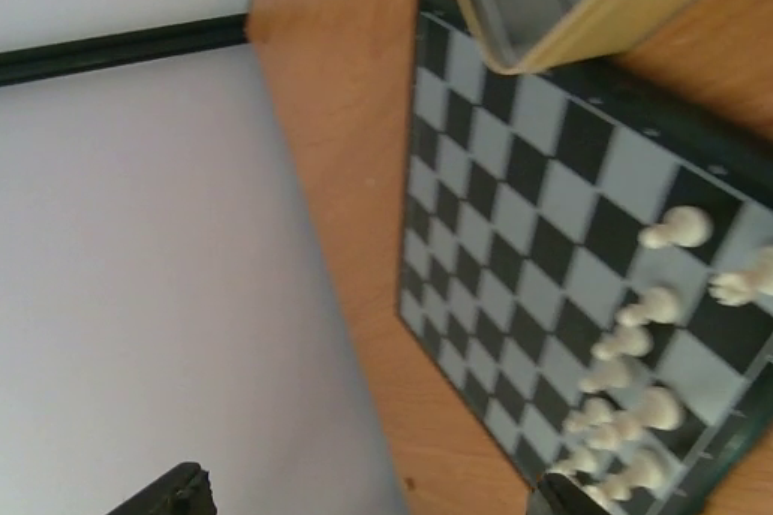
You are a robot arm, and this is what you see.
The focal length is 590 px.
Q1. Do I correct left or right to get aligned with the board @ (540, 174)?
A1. right

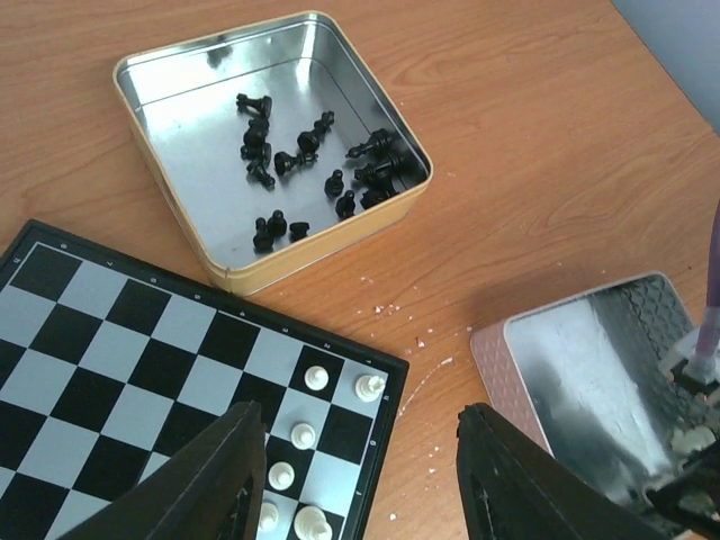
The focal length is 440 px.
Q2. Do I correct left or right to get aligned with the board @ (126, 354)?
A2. left

